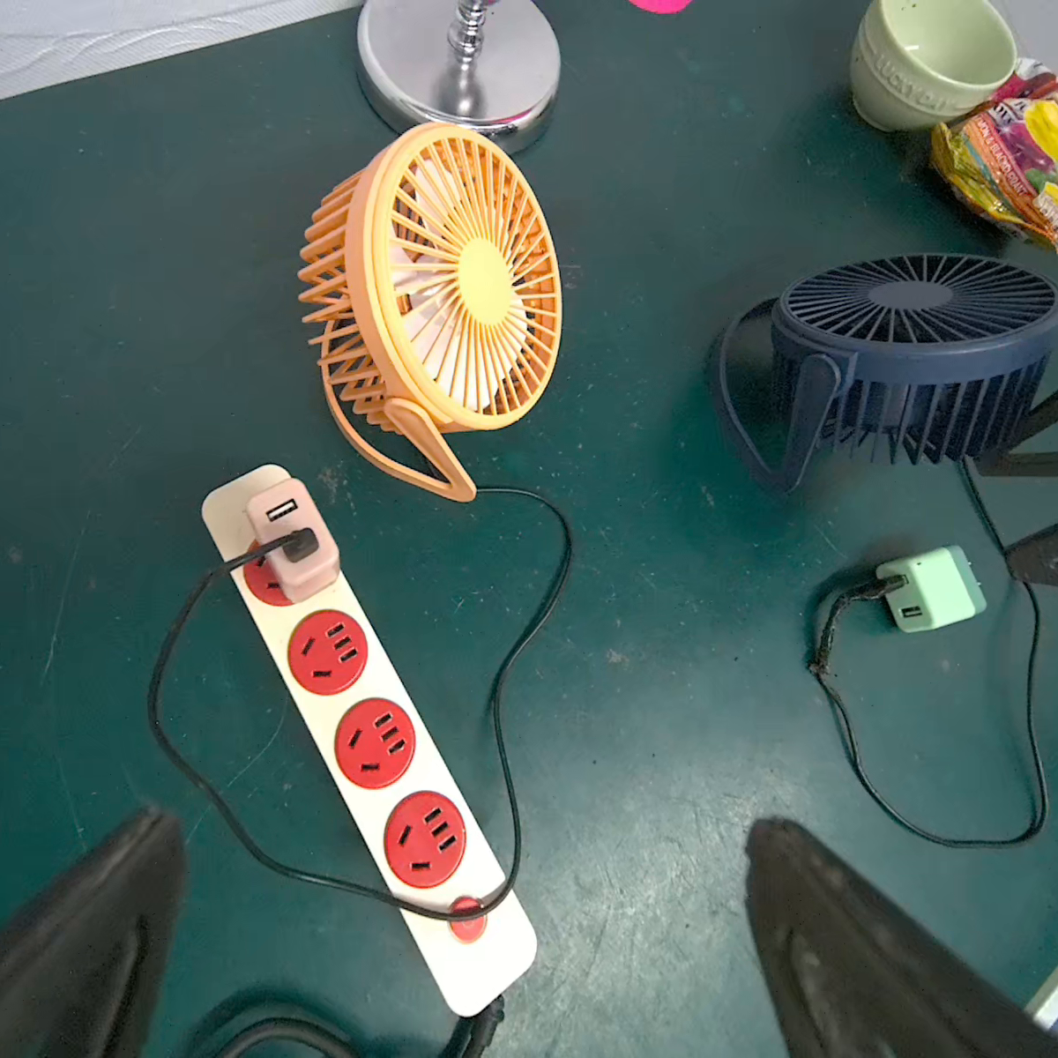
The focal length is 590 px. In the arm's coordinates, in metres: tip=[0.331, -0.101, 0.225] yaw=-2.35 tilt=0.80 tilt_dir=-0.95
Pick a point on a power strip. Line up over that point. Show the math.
Power strip: at (406, 802)
Where the gripper would land: (396, 768)
Offset right in the picture: about 0.005 m
Offset up in the picture: about -0.013 m
Picture right, in the arm's axes = (cos(yaw), sin(yaw)) = (cos(-2.35), sin(-2.35)) = (-0.703, -0.711)
Picture up, in the arm's axes = (-sin(yaw), cos(yaw)) = (0.711, -0.703)
Move = offset right * picture right + offset up * picture up = 0.005 * (-0.703, -0.711) + (-0.013) * (0.711, -0.703) = (-0.013, 0.006) m
Target = tip + move = (0.331, -0.101) + (-0.013, 0.006) = (0.318, -0.095) m
Length of the move = sqrt((-0.013)^2 + 0.006^2) = 0.014 m
Lined up before moving (within 0.02 m)? 0.014 < 0.02, so yes
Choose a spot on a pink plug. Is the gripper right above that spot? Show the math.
Pink plug: at (283, 512)
Where the gripper would land: (396, 768)
Offset right in the picture: about -0.052 m
Offset up in the picture: about 0.094 m
Picture right, in the arm's axes = (cos(yaw), sin(yaw)) = (cos(-2.35), sin(-2.35)) = (-0.703, -0.711)
Picture up, in the arm's axes = (-sin(yaw), cos(yaw)) = (0.711, -0.703)
Move = offset right * picture right + offset up * picture up = -0.052 * (-0.703, -0.711) + 0.094 * (0.711, -0.703) = (0.103, -0.029) m
Target = tip + move = (0.331, -0.101) + (0.103, -0.029) = (0.434, -0.130) m
Length of the move = sqrt(0.103^2 + (-0.029)^2) = 0.107 m
Lined up (within 0.02 m)? 0.107 >= 0.02, so no
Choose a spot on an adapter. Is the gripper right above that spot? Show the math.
Adapter: at (942, 597)
Where the gripper would land: (396, 768)
Offset right in the picture: about 0.310 m
Offset up in the picture: about 0.080 m
Picture right, in the arm's axes = (cos(yaw), sin(yaw)) = (cos(-2.35), sin(-2.35)) = (-0.703, -0.711)
Picture up, in the arm's axes = (-sin(yaw), cos(yaw)) = (0.711, -0.703)
Move = offset right * picture right + offset up * picture up = 0.310 * (-0.703, -0.711) + 0.080 * (0.711, -0.703) = (-0.161, -0.277) m
Target = tip + move = (0.331, -0.101) + (-0.161, -0.277) = (0.170, -0.378) m
Length of the move = sqrt((-0.161)^2 + (-0.277)^2) = 0.320 m
Lined up (within 0.02 m)? 0.320 >= 0.02, so no
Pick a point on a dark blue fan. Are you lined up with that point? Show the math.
Dark blue fan: at (912, 343)
Where the gripper would land: (396, 768)
Offset right in the picture: about 0.239 m
Offset up in the picture: about 0.180 m
Picture right, in the arm's axes = (cos(yaw), sin(yaw)) = (cos(-2.35), sin(-2.35)) = (-0.703, -0.711)
Picture up, in the arm's axes = (-sin(yaw), cos(yaw)) = (0.711, -0.703)
Move = offset right * picture right + offset up * picture up = 0.239 * (-0.703, -0.711) + 0.180 * (0.711, -0.703) = (-0.040, -0.296) m
Target = tip + move = (0.331, -0.101) + (-0.040, -0.296) = (0.291, -0.397) m
Length of the move = sqrt((-0.040)^2 + (-0.296)^2) = 0.299 m
Lined up (within 0.02 m)? 0.299 >= 0.02, so no
